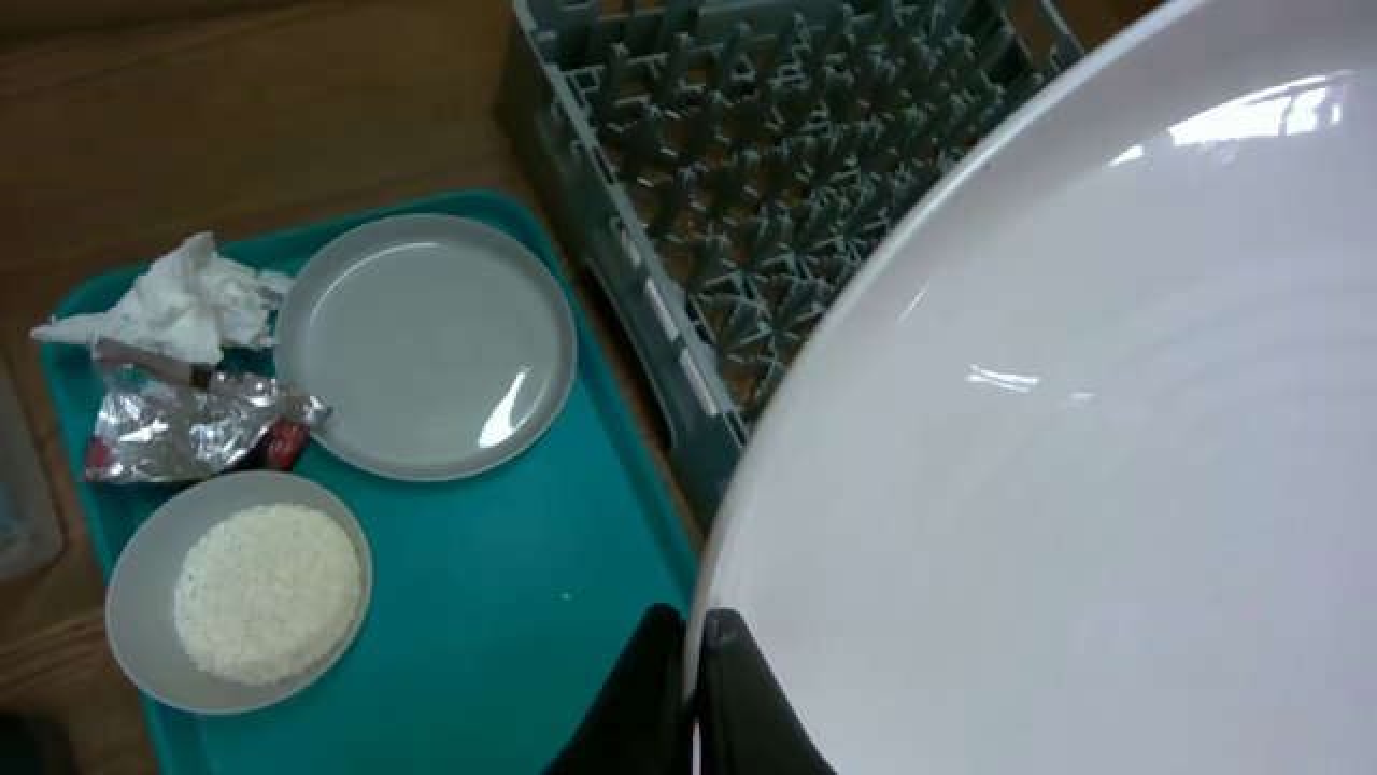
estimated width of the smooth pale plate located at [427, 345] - 0.18 m
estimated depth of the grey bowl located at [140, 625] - 0.35 m
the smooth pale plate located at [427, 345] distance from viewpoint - 0.47 m
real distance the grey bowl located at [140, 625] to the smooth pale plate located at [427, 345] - 0.22 m
